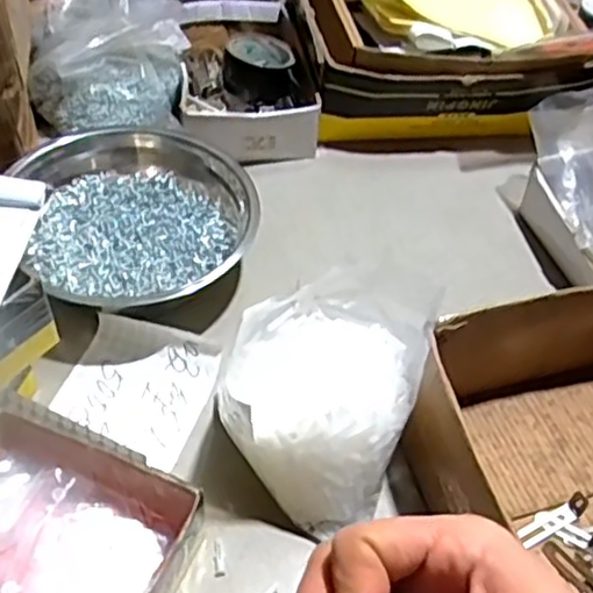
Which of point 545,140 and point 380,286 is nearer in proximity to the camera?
point 380,286

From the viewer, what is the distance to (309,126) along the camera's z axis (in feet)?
2.847

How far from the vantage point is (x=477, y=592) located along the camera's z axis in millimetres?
253

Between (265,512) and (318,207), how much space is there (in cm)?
38.0

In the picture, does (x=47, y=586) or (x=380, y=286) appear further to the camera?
(x=380, y=286)

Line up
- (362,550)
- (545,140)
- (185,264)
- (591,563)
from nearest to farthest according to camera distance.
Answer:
(362,550)
(591,563)
(185,264)
(545,140)

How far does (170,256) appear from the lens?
753 mm

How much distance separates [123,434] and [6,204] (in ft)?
0.689

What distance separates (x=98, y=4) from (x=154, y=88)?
108 millimetres

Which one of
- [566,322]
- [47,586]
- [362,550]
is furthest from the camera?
[566,322]

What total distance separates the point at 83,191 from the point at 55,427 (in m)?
0.320

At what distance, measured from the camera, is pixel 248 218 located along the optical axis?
746 millimetres

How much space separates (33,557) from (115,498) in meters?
0.072

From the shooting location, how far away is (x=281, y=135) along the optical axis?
2.800 ft

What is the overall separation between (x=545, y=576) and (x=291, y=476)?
317 mm

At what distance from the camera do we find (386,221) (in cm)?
84.1

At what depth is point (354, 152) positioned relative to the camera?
3.004ft

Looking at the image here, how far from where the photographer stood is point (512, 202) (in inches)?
34.42

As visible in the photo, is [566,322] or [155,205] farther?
[155,205]

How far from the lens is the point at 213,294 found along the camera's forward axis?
0.733 metres

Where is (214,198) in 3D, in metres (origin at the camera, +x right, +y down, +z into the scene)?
(-0.088, -0.104, 0.805)

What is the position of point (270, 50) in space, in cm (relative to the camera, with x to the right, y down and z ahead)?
(-3.3, -31.0, 96.5)

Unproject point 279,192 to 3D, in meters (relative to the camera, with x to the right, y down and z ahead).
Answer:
(-0.019, -0.116, 0.843)
